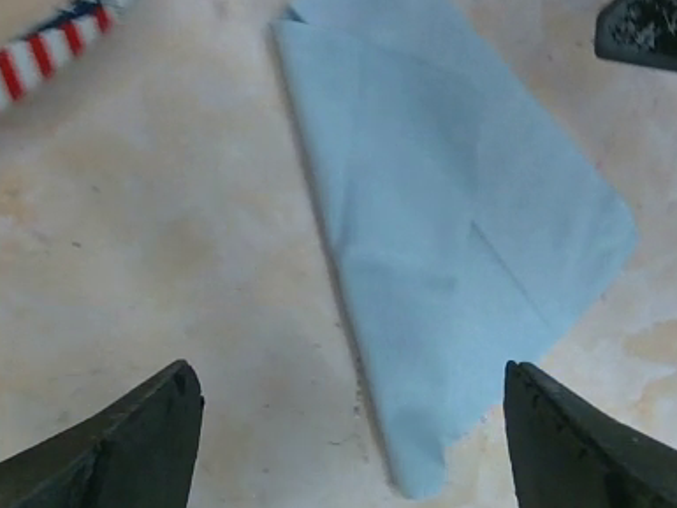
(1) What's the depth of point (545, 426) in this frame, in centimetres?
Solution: Depth: 11.8 centimetres.
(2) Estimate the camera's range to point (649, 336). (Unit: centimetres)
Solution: Estimated at 23.4 centimetres.
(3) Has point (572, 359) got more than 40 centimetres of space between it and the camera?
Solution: No.
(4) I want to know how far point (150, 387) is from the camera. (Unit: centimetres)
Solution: Approximately 12.9 centimetres.
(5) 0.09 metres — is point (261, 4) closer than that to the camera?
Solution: No.
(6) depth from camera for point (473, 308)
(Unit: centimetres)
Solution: Somewhere near 22.0 centimetres.
